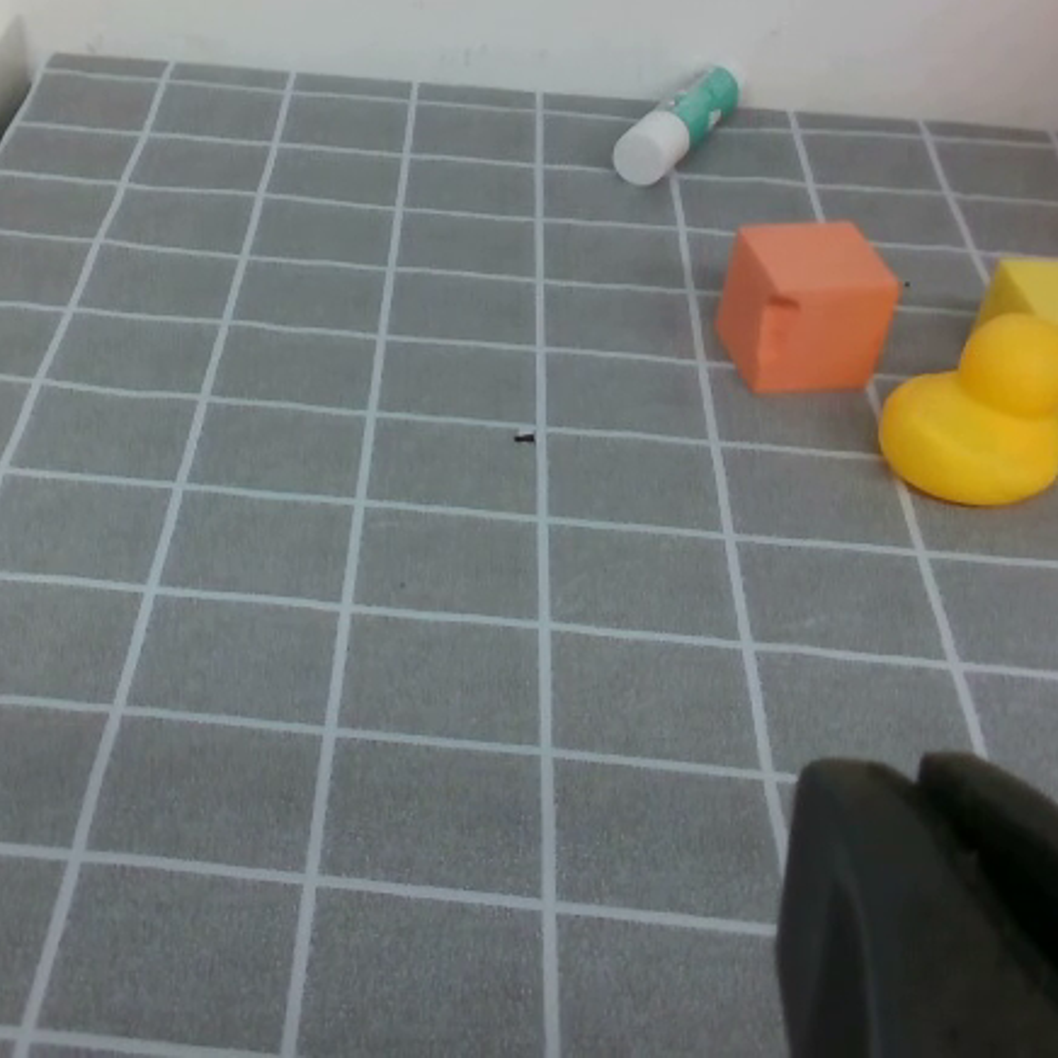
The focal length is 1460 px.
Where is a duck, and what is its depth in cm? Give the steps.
Pixel: (974, 433)
Endpoints: (960, 504), (991, 319)
Span in the image = √((991 − 960)² + (504 − 319)²) = 188 px
Real span ≈ 5.1 cm
Depth = focal length × real span / span in the image = 1460 × 5.1 / 188 = 39.6 cm
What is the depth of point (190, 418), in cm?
42.7
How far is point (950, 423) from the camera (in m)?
0.396
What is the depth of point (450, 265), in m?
0.493
